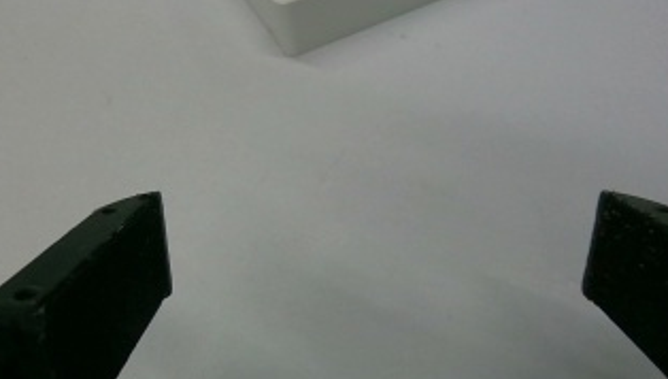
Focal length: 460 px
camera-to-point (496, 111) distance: 15.5 centimeters
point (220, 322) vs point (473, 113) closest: point (220, 322)
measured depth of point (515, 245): 12.7 centimeters
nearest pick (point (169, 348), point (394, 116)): point (169, 348)
